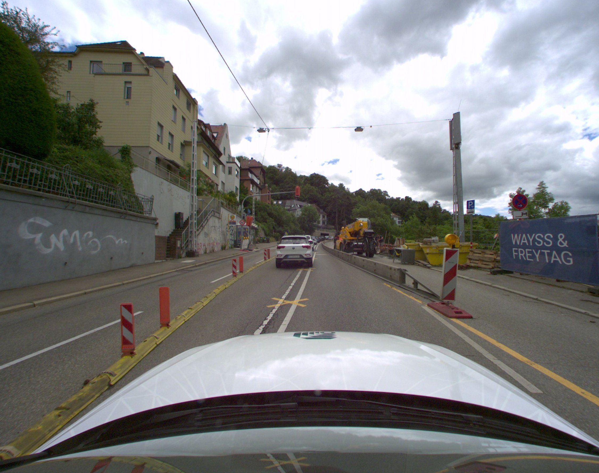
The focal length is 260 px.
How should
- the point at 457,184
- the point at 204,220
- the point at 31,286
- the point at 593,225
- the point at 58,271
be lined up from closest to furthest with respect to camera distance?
the point at 593,225 < the point at 31,286 < the point at 58,271 < the point at 457,184 < the point at 204,220

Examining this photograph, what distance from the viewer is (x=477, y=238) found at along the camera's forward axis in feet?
55.2

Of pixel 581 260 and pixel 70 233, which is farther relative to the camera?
pixel 70 233

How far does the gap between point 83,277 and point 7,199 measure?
329 cm

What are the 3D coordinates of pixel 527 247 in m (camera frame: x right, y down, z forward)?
(7.51, 0.37, 8.11)

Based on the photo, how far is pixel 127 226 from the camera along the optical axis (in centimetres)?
1208

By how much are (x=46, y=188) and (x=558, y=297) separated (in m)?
15.7

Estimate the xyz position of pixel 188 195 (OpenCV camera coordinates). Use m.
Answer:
(-9.27, -3.37, 22.10)

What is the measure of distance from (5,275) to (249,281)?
656 cm

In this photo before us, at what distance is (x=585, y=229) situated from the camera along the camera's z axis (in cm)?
632

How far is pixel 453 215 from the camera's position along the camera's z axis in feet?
51.1

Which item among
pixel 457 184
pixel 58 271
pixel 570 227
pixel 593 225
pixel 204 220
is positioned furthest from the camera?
pixel 204 220

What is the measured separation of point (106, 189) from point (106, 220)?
1.74 metres

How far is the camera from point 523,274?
28.7 feet

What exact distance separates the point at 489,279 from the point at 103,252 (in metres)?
14.6

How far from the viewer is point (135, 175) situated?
15.3m

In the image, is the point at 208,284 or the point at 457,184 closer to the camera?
the point at 208,284

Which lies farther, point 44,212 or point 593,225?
point 44,212

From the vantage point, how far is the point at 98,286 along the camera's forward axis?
8.31 m

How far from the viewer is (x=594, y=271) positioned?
6.18 metres

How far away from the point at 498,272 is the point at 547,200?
5.38 m

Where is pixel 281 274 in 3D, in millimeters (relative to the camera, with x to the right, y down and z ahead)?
(-665, 1468, 10176)

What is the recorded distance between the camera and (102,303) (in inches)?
253
